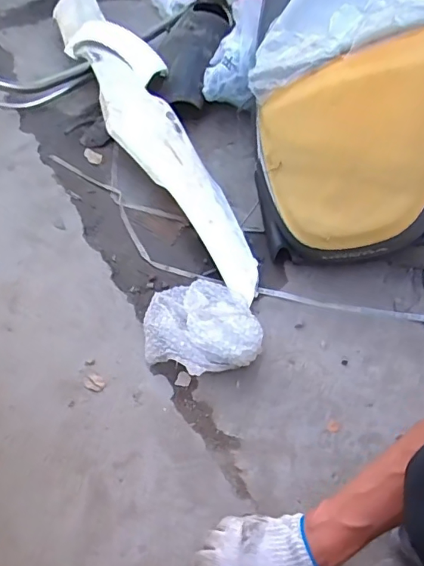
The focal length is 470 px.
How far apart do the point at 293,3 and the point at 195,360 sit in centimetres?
55.9

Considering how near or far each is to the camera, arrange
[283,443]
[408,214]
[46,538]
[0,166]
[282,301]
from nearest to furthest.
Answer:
[46,538]
[283,443]
[408,214]
[282,301]
[0,166]

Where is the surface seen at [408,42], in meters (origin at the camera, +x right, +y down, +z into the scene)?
(0.274, -0.320, 0.774)

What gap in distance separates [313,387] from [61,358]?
0.386 metres

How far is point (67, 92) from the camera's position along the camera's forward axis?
1.067m

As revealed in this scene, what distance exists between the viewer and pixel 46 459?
0.598 m

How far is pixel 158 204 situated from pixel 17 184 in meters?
0.273

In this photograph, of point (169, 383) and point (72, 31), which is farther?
point (72, 31)

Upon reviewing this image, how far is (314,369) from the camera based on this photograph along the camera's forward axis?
71.4 cm

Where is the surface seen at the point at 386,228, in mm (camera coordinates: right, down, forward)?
(244, -63, 708)

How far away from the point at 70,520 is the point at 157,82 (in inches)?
32.40

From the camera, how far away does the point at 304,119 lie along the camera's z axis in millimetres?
771

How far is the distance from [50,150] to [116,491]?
69.5cm

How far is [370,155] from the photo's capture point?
0.738m

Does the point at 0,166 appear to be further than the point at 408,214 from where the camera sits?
Yes

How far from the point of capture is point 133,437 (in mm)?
626

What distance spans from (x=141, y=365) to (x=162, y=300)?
0.343ft

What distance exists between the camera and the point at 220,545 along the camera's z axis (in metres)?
0.482

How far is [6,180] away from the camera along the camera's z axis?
0.940 m

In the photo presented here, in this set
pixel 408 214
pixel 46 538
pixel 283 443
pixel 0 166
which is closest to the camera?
pixel 46 538

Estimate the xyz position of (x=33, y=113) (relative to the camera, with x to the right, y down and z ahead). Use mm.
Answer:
(-370, -325, 1050)

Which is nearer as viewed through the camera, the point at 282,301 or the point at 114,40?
the point at 282,301

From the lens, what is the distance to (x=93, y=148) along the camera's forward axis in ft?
3.300
